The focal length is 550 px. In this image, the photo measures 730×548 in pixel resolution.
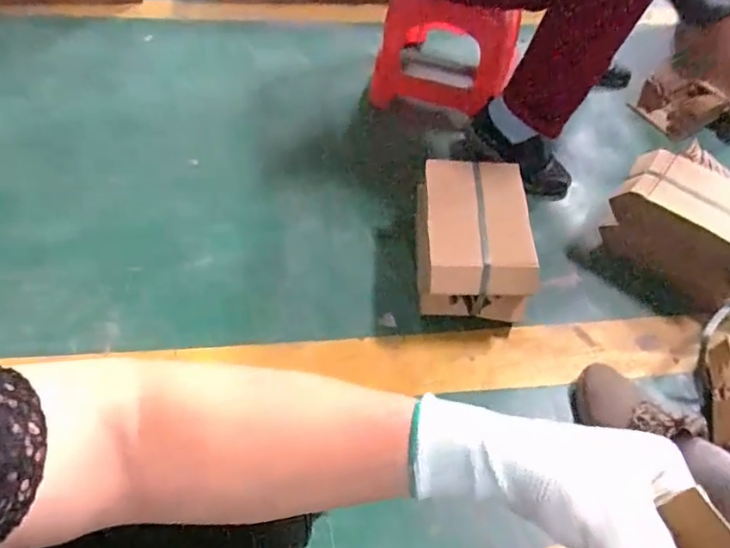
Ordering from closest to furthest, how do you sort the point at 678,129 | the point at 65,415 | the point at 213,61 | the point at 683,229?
the point at 65,415 < the point at 683,229 < the point at 678,129 < the point at 213,61

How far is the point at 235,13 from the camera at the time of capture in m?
1.494

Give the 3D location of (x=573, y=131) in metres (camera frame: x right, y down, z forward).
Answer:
(0.481, -0.328, 1.229)

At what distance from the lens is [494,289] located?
0.816 metres

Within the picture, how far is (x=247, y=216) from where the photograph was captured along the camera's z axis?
1.055 metres

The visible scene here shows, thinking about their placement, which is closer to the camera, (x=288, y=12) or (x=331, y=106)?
(x=331, y=106)

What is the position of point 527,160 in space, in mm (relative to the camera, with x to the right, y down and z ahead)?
(332, -233, 1095)

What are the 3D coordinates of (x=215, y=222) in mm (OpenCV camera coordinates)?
(-283, -98, 1047)

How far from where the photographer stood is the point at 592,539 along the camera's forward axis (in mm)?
249

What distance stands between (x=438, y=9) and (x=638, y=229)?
588 millimetres

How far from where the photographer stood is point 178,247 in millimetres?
1013

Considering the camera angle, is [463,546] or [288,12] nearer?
[463,546]

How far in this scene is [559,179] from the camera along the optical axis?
1.084 m

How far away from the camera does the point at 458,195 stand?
0.854 meters

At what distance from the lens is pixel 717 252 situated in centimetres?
86.1

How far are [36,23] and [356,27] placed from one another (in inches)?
33.34

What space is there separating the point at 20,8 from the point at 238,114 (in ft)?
2.221

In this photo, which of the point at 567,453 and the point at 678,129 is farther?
the point at 678,129

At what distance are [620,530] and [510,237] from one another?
1.970 ft

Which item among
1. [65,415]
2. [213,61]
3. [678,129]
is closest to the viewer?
[65,415]

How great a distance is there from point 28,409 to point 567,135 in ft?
4.031

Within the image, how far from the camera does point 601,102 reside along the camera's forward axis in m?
1.288

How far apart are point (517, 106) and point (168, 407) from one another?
0.921m
